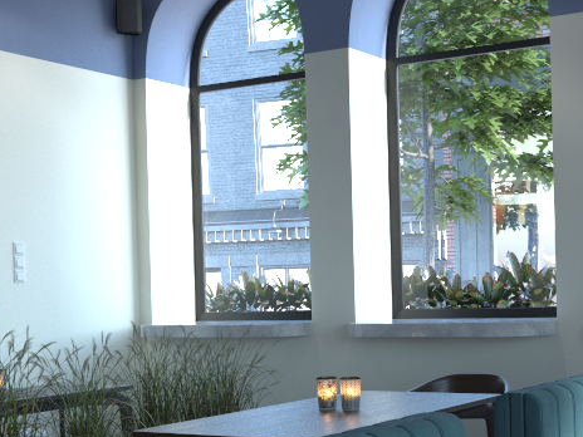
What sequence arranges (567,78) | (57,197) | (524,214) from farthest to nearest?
(57,197)
(524,214)
(567,78)

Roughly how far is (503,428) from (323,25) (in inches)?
189

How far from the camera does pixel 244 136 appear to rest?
26.0 ft

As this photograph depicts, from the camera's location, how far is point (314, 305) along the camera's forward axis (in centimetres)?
696

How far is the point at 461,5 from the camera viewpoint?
7.03m

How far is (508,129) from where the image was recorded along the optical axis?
682 cm

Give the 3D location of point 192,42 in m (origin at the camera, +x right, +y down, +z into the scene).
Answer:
(-0.70, -1.26, 8.16)

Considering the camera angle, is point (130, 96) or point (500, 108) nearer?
point (500, 108)

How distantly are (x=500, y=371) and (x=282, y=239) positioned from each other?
2063mm

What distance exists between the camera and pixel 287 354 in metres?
7.06

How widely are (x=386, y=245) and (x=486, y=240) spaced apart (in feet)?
2.21

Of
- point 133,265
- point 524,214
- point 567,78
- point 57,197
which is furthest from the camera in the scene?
point 133,265

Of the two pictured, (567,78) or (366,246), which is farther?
(366,246)

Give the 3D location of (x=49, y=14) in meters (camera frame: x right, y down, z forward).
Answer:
(-1.51, -1.27, 7.24)

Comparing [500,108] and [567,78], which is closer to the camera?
[567,78]

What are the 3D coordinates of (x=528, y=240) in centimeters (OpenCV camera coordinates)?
(144, 13, 671)

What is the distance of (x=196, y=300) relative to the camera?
8.08m

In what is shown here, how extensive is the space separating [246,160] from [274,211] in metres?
0.44

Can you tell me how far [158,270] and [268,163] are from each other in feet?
3.47

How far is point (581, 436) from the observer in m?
2.68

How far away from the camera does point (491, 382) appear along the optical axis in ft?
16.5

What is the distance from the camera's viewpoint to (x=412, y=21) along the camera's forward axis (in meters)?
7.22

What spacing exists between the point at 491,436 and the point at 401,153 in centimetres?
310
